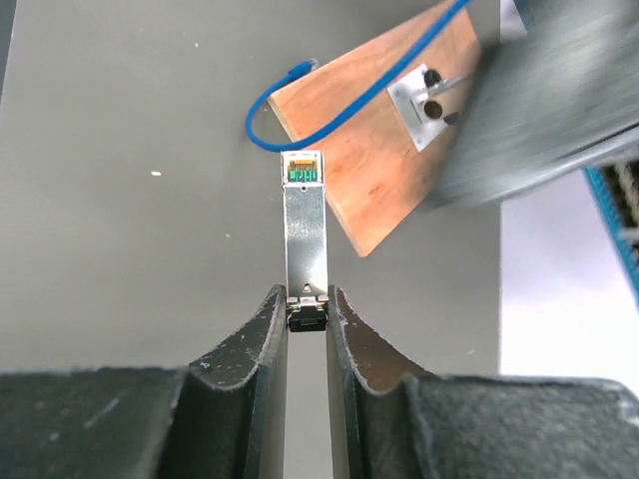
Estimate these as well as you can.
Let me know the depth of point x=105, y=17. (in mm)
349 mm

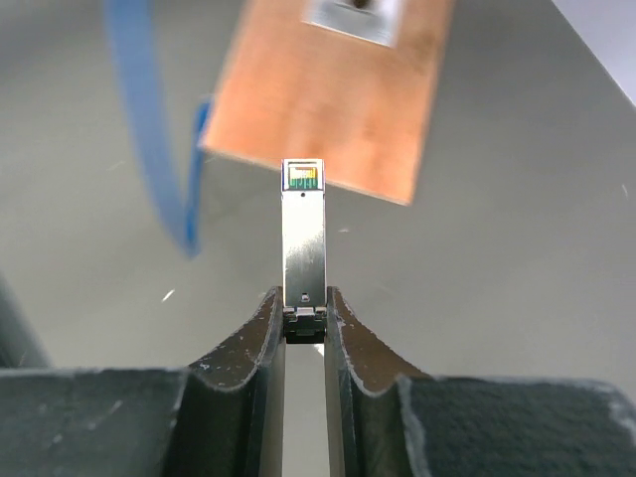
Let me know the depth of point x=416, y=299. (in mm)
402 mm

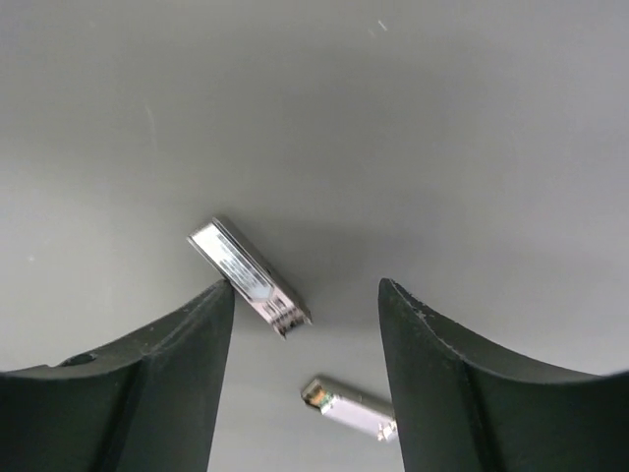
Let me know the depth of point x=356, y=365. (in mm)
181 mm

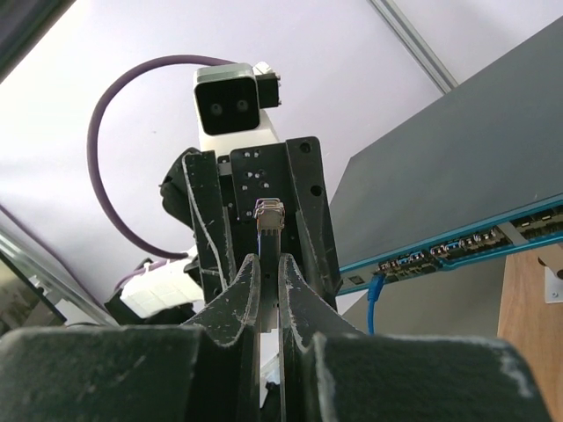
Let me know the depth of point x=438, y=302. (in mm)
665 mm

